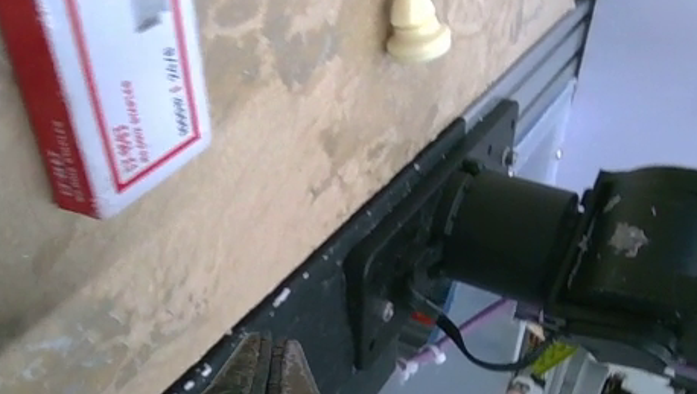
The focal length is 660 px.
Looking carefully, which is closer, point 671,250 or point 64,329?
point 64,329

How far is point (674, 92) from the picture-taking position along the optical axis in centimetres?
56.5

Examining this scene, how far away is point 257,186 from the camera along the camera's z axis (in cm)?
20.9

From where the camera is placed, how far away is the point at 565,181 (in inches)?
25.46

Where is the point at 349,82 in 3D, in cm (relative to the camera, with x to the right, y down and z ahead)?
(0.0, -4.1, 24.4)

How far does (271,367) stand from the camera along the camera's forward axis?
0.119 m

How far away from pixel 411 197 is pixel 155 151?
191 millimetres

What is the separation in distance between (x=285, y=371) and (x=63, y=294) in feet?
0.212

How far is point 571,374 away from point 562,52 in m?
0.885

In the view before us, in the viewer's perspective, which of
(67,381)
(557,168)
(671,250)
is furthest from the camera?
(557,168)

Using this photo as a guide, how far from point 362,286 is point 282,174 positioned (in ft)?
0.265

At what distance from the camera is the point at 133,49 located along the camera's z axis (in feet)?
0.419

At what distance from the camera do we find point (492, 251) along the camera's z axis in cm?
32.9

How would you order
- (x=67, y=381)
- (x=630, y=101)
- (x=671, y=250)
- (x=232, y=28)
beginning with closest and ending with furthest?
(x=67, y=381)
(x=232, y=28)
(x=671, y=250)
(x=630, y=101)

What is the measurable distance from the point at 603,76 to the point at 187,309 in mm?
498

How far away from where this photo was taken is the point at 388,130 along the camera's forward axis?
0.948ft

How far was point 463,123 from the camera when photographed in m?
0.369

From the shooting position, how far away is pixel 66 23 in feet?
0.369

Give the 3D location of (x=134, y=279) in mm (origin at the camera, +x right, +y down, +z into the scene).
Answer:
(-57, 22, 169)

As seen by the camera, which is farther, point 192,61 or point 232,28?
point 232,28

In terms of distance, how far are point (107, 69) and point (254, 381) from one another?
0.065 meters

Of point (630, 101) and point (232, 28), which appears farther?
point (630, 101)

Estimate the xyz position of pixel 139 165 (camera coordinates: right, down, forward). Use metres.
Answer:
(-0.044, -0.007, 0.137)
